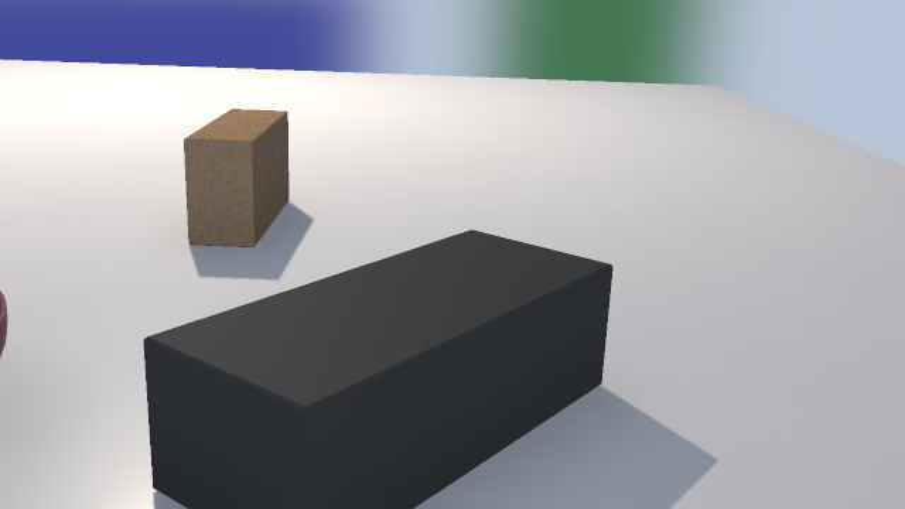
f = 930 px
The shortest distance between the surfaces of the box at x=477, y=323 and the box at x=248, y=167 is 16.3 cm.
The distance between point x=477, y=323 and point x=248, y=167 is 24.9 cm.
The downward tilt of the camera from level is 18°.
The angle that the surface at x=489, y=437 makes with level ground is 90°.
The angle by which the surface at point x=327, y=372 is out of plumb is 90°.
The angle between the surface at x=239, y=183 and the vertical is 0°.
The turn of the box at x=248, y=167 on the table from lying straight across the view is 89°.
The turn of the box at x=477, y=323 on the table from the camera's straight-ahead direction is 37°.
